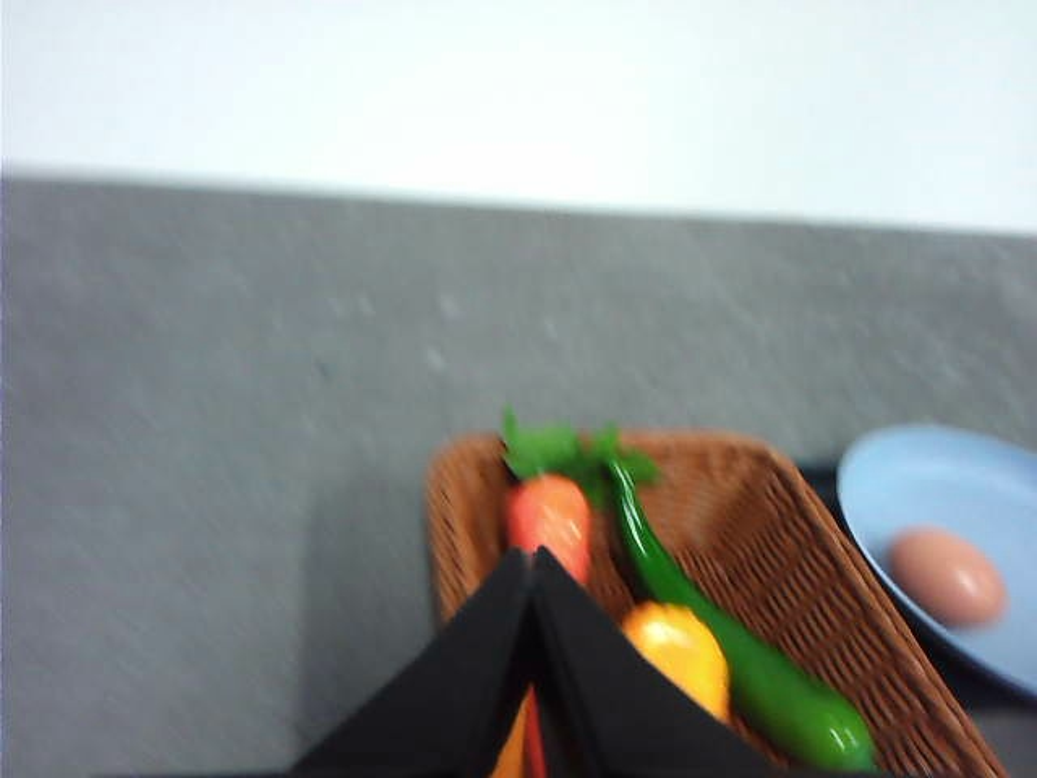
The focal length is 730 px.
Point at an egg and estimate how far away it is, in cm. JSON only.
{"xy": [945, 574], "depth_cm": 39.7}
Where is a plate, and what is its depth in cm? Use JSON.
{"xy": [960, 482], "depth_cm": 50.5}
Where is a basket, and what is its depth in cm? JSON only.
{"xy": [733, 506], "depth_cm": 41.1}
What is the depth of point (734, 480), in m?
0.407
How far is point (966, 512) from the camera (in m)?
0.483
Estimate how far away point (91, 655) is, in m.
0.322
